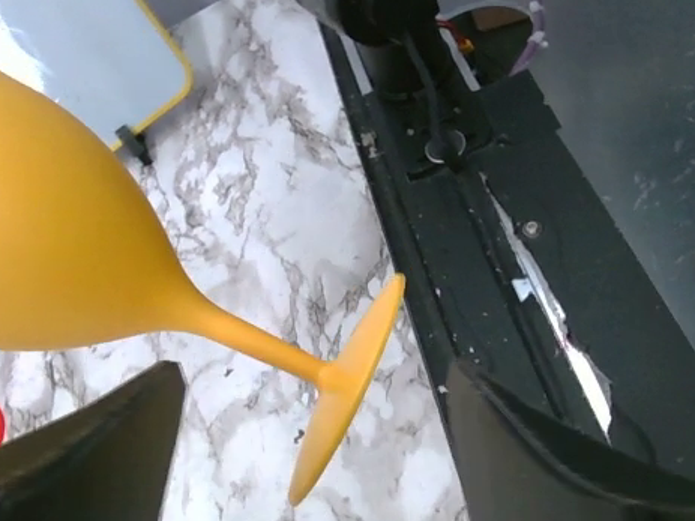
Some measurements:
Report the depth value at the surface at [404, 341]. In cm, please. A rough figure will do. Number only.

39

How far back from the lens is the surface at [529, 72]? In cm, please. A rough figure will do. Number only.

46

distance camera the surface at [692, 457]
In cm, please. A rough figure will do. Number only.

30

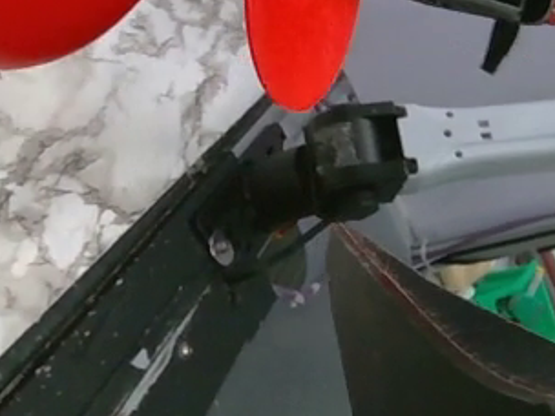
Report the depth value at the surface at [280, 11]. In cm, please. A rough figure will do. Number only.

19

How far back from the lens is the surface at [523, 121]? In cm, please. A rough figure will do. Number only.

58

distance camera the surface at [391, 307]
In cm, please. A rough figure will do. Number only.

11

